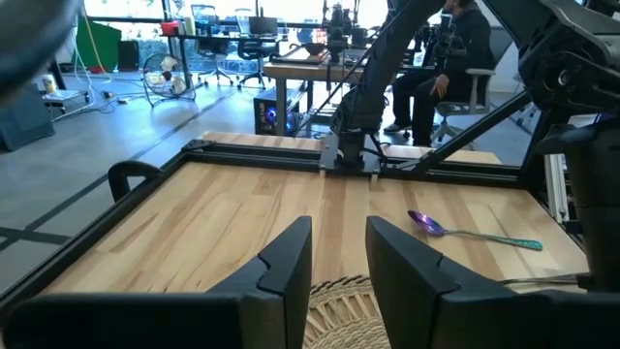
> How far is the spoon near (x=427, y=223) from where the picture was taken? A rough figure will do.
The spoon near (x=427, y=223) sits about 51 centimetres away.
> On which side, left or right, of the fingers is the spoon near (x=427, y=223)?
I'm going with right.
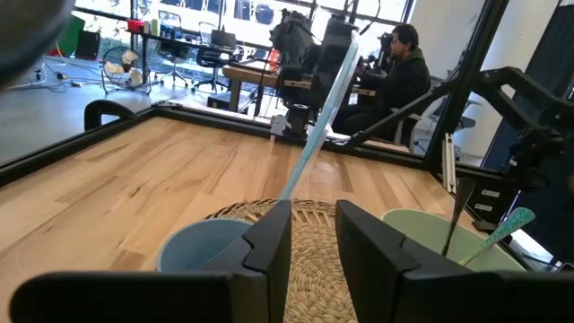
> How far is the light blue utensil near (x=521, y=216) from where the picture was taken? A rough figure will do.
The light blue utensil near (x=521, y=216) sits about 34 centimetres away.
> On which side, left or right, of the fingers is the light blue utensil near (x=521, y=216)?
I'm going with right.
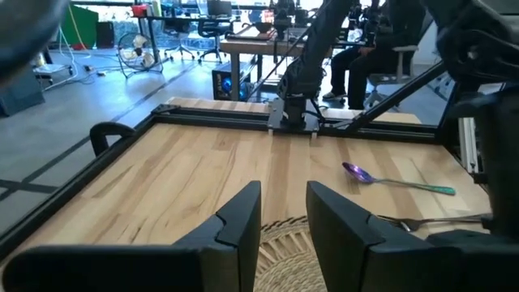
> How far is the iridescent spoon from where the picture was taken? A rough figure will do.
The iridescent spoon sits about 50 centimetres away.
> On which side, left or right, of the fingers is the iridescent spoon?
I'm going with right.
